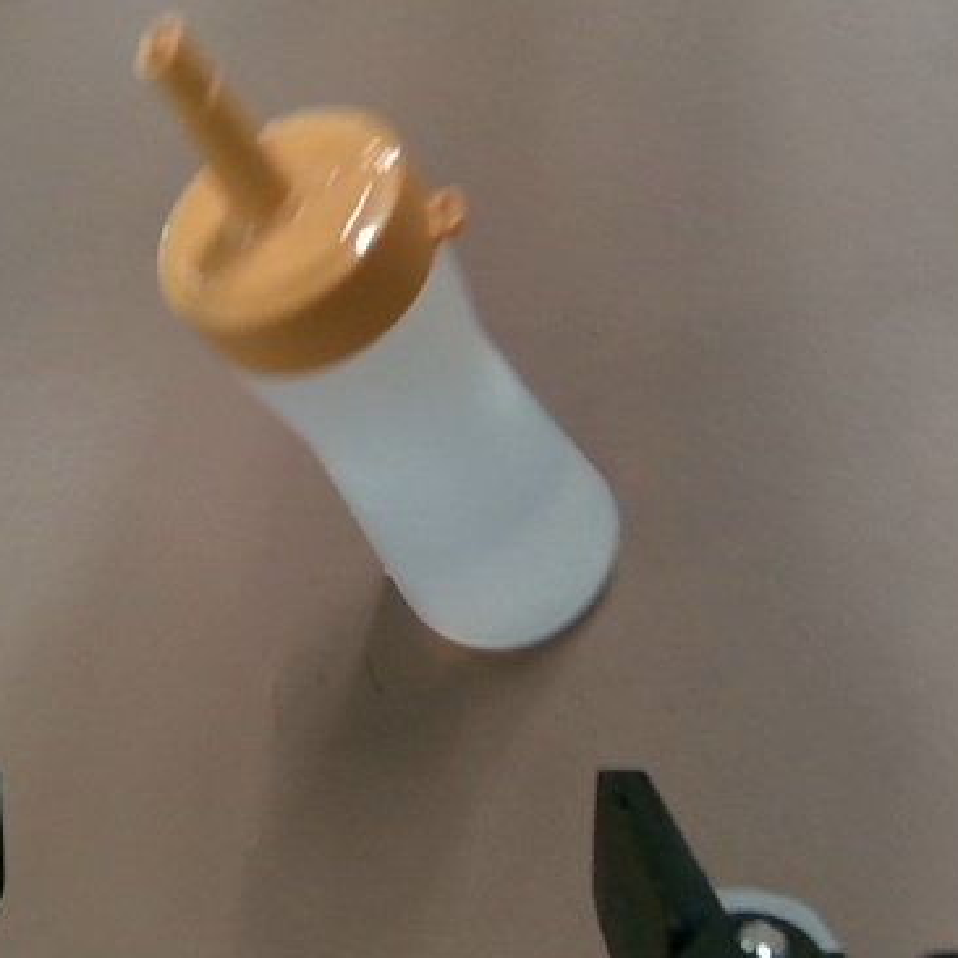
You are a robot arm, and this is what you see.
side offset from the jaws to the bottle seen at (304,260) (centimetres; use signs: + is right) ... -0.1
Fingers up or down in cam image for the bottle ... up
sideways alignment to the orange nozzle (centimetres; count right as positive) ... -2.0
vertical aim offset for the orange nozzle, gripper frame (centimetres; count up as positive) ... 11.5
